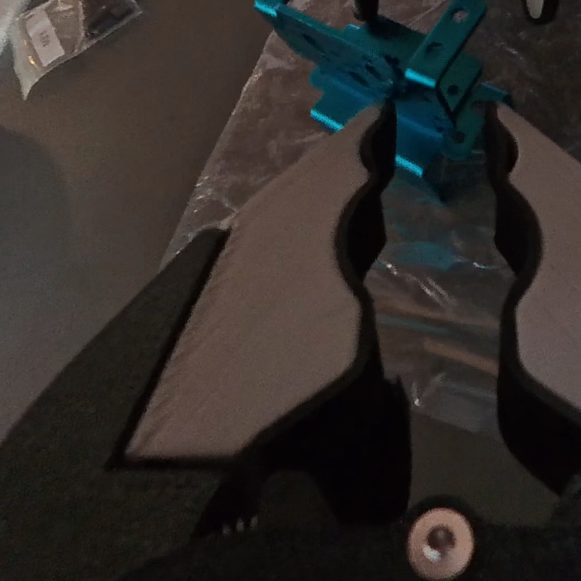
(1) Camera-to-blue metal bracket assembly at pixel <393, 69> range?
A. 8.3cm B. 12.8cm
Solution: B
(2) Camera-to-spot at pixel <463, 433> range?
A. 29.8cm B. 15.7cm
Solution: B
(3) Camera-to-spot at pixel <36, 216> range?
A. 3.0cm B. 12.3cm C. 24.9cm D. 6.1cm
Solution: C
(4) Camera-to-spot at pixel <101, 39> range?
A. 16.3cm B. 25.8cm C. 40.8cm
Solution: B
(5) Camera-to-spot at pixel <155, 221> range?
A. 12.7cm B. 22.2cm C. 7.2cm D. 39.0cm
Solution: B
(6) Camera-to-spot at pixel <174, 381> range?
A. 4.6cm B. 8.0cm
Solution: B
